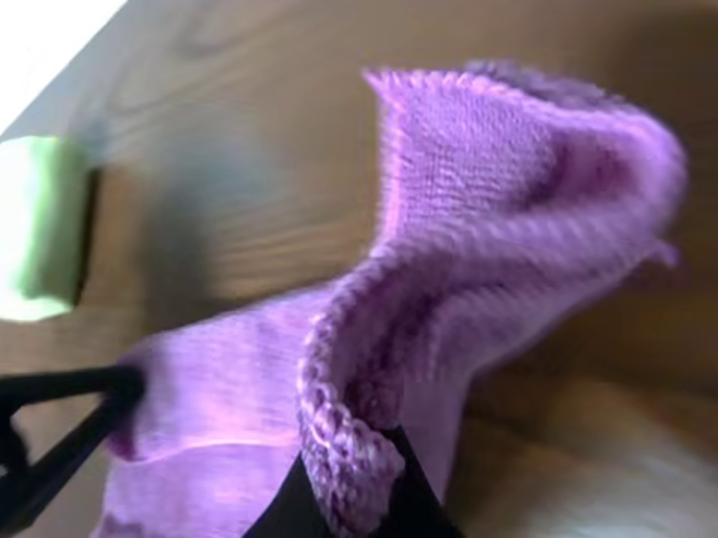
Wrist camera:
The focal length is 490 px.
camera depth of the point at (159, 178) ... 31.3 centimetres
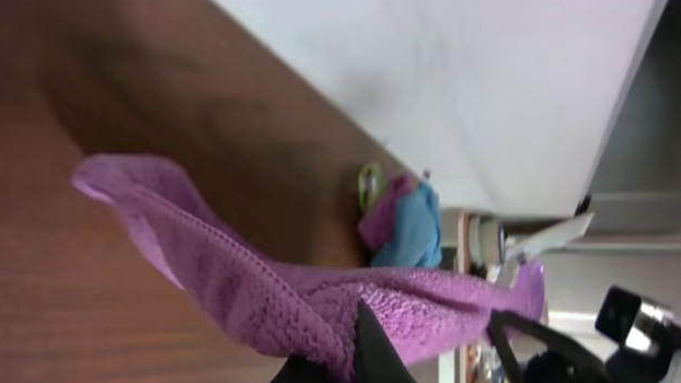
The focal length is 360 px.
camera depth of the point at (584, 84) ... 51.1 centimetres
